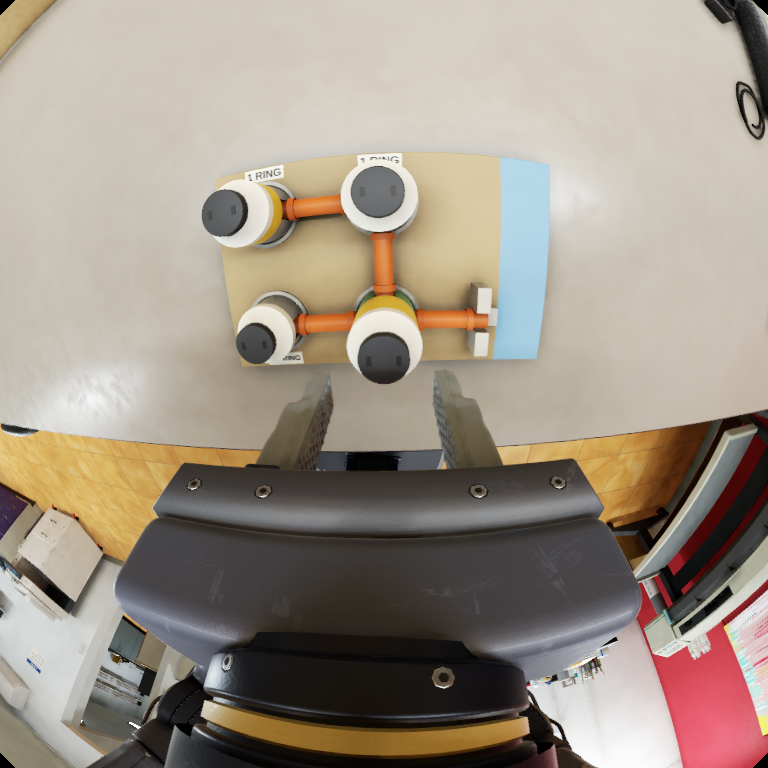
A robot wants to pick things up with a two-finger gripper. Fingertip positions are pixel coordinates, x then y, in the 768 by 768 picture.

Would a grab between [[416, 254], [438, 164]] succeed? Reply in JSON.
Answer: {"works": false, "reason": "slips"}

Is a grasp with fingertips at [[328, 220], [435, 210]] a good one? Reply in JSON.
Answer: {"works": true}

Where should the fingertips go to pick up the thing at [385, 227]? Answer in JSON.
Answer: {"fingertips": [[331, 215], [429, 184]]}

